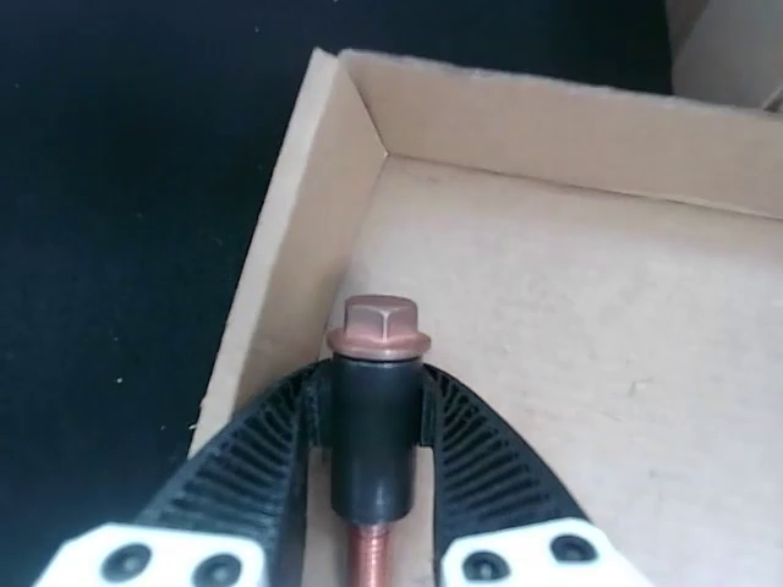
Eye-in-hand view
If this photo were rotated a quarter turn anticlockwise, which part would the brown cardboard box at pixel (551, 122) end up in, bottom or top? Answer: top
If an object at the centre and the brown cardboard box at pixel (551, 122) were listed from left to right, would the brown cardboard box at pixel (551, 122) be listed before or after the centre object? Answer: after
